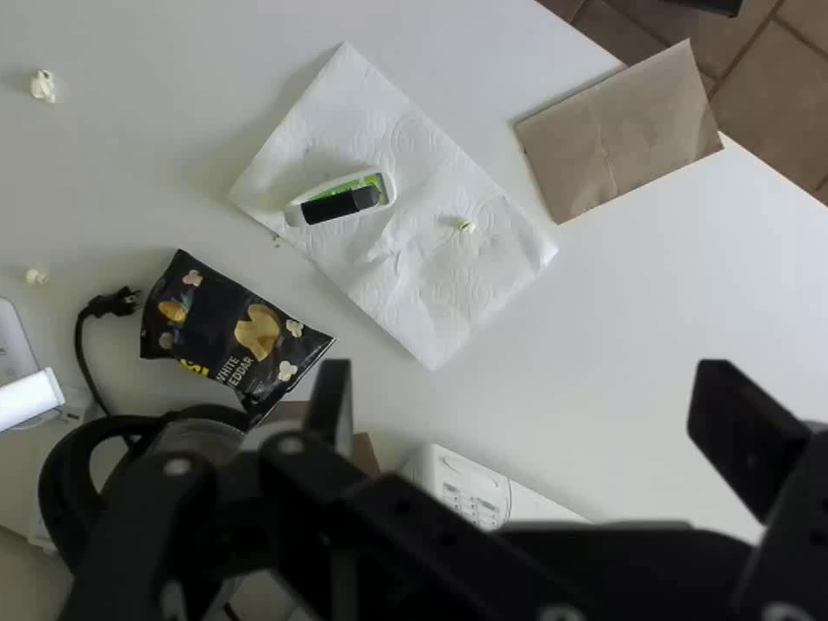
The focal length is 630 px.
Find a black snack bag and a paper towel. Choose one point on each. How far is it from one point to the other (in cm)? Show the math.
Black snack bag: at (232, 333), depth ~ 61.3 cm
Paper towel: at (437, 277), depth ~ 63.2 cm
Gap across the image ~ 20.8 cm
Depth gap = 63.2 - 61.3 = 1.9 cm
Straight-line distance = sqrt(gap across the image**2 + depth gap**2) = sqrt(20.8**2 + 1.9**2) = 20.9 cm
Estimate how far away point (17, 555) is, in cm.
74.6
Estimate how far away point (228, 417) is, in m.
0.67
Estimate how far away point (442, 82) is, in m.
0.57
